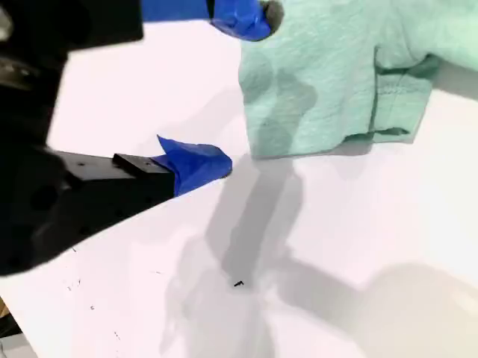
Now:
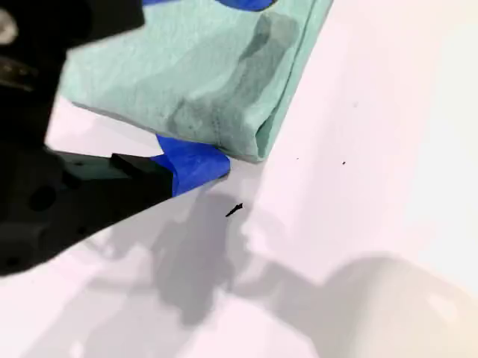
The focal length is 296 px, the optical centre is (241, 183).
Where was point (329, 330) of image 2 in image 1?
out of view
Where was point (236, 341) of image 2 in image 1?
out of view
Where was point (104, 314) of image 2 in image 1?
out of view
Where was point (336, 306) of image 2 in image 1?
out of view
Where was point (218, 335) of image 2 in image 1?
out of view
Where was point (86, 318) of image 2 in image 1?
out of view
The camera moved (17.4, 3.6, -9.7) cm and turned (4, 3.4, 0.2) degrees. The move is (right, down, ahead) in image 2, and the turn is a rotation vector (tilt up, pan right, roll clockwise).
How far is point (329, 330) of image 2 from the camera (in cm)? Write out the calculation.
Same point in image 1: out of view, so can't triangulate
Depth: about 7.3 cm
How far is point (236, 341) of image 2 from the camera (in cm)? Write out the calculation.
Same point in image 1: out of view, so can't triangulate
Depth: about 8.7 cm
